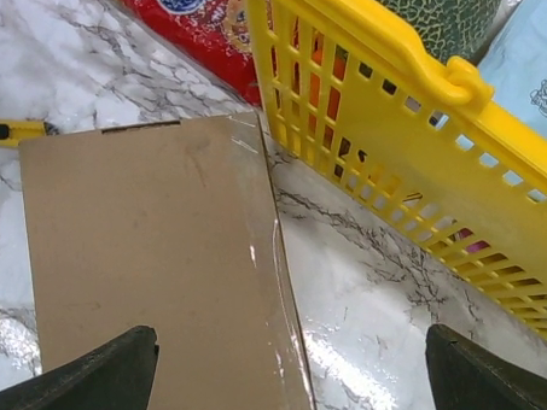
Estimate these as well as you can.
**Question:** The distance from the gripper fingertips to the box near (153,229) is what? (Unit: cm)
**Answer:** Distance is 23.5 cm.

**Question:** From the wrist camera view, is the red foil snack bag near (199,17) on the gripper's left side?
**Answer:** yes

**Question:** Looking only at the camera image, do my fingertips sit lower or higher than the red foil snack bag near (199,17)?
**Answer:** In the camera image, the fingertips appear lower than the red foil snack bag near (199,17).

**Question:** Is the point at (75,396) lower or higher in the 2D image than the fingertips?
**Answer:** The point at (75,396) is lower in the 2D image.

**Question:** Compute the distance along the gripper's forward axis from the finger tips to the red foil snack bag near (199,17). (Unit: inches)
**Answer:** 14.2 in forward.

